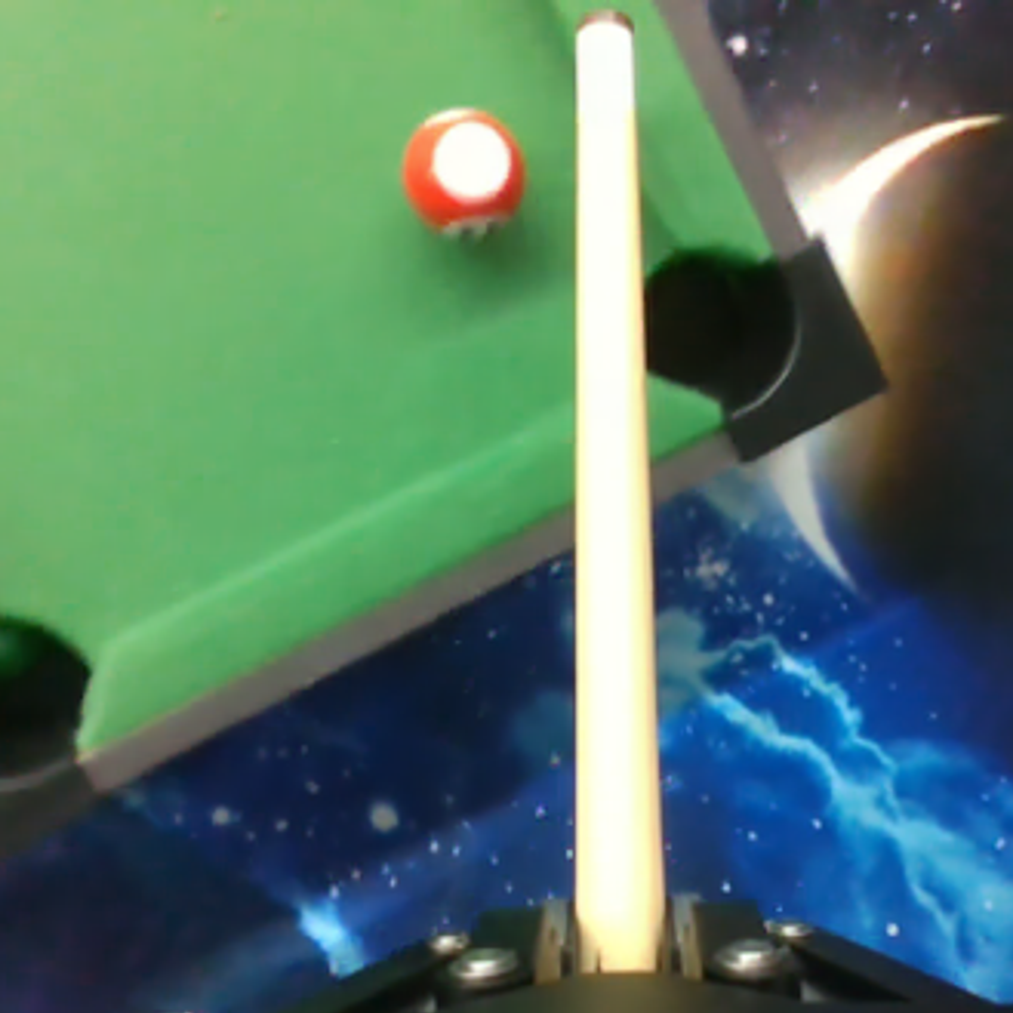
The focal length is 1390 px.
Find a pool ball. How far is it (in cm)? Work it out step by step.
Position in the image: (469, 170)
Opposite edges: (401, 170), (524, 170)
Size in pixels = 524 − 401 = 123 px
Physical size ≈ 2.4 cm
Distance = focal length × physical size / size in pixels = 1390 × 2.4 / 123 = 27.1 cm
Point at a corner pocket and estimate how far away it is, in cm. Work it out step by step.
Position in the image: (709, 318)
Opposite edges: (720, 250), (720, 407)
Size in pixels = 407 − 250 = 157 px
Physical size ≈ 3.5 cm
Distance = focal length × physical size / size in pixels = 1390 × 3.5 / 157 = 31.0 cm
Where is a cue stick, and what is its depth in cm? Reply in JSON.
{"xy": [617, 491], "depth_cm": 18.7}
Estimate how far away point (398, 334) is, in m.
0.305
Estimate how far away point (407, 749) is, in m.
0.374
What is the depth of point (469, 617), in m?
0.373
